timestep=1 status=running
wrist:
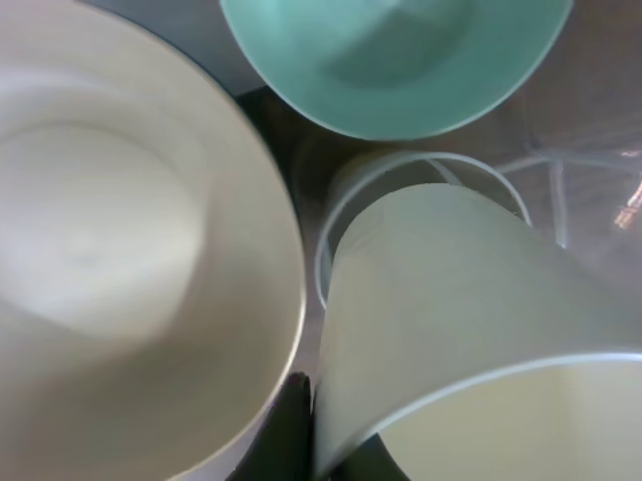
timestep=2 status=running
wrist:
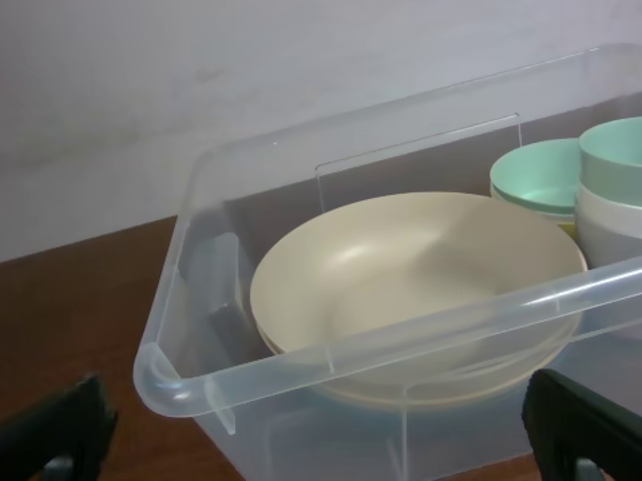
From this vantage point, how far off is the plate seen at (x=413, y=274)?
The estimated depth of the plate seen at (x=413, y=274) from the camera is 34.1 cm.
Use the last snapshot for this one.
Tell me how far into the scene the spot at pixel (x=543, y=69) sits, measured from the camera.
The scene depth at the spot at pixel (x=543, y=69) is 37.7 cm.
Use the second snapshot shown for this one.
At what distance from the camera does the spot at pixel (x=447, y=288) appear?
The spot at pixel (x=447, y=288) appears at a camera distance of 32.0 cm.
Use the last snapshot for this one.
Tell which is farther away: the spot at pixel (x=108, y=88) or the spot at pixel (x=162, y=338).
Ranking the spot at pixel (x=108, y=88) and the spot at pixel (x=162, y=338) by depth, the farther comes out as the spot at pixel (x=108, y=88).
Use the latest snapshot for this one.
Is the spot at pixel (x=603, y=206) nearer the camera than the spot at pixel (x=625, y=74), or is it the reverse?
When the spot at pixel (x=603, y=206) and the spot at pixel (x=625, y=74) are compared by distance to the camera, the closer is the spot at pixel (x=603, y=206).
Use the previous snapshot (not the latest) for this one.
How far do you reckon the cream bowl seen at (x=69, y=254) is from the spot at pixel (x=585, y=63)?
A string stretched from the cream bowl seen at (x=69, y=254) to the spot at pixel (x=585, y=63) would measure 27.3 cm.
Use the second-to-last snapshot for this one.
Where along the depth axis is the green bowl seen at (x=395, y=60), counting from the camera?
The z-distance from the camera to the green bowl seen at (x=395, y=60) is 18.8 cm.
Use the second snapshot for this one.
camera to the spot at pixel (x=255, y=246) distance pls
From the lens, the spot at pixel (x=255, y=246) is about 40.9 cm away.
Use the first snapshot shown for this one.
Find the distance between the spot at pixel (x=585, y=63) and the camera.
The scene depth at the spot at pixel (x=585, y=63) is 21.8 cm.
